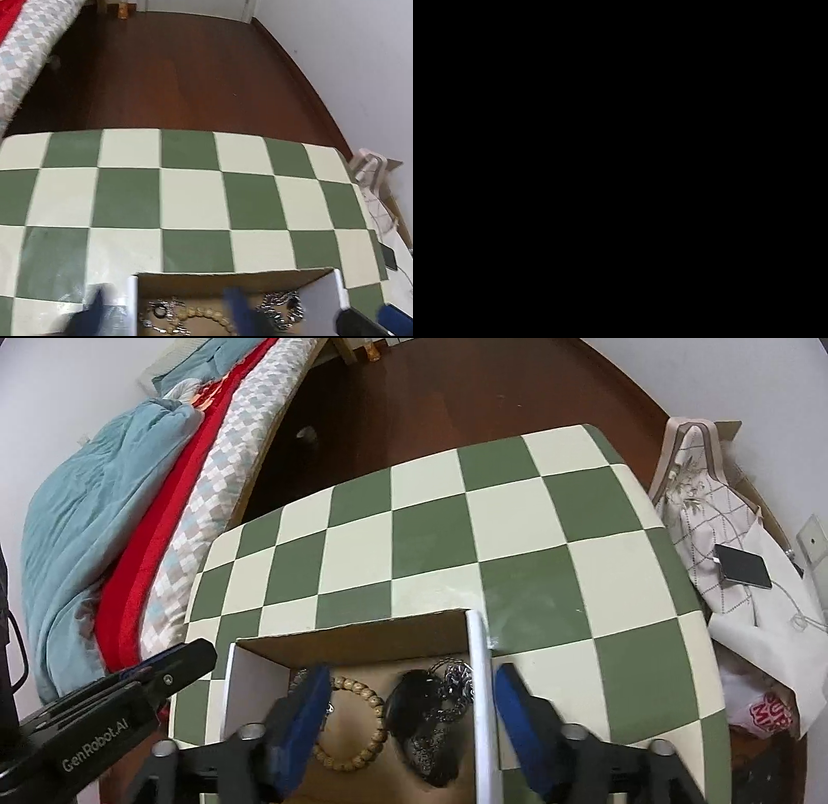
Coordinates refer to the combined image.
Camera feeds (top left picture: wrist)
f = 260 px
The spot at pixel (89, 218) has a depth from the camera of 246mm.
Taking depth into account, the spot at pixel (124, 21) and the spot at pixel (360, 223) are 1880mm apart.
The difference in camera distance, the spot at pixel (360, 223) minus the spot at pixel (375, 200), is -402mm.
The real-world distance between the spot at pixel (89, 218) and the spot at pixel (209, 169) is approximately 151mm.
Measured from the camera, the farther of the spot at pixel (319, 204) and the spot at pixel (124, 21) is the spot at pixel (124, 21).
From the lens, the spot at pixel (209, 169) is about 319mm away.
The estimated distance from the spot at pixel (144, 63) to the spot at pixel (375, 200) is 1176mm.
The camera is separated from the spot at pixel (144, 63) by 1250mm.
